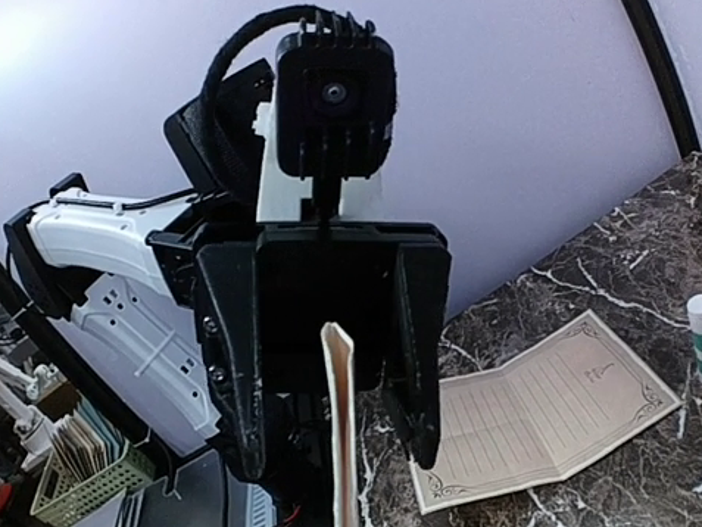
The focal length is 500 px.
Let me check the distance from the point at column 295, row 69 to the point at column 199, row 165. Use cm. 14.1cm
Estimate depth: the point at column 295, row 69. Use cm. 15.0cm
What's the distance from my viewpoint to the point at column 615, row 43? Use cm. 64.7cm
So how far away from us is the point at column 461, row 487 in this picture? Use cm. 39.3cm
Is the point at column 693, row 6 farther from the camera than the point at column 325, row 255, or is it the other way around? the point at column 693, row 6
Give the depth of the point at column 199, row 165 relative to the camera. Use cm. 27.3cm
In this picture, how far from the camera is the point at column 604, row 293? Use cm. 54.7cm
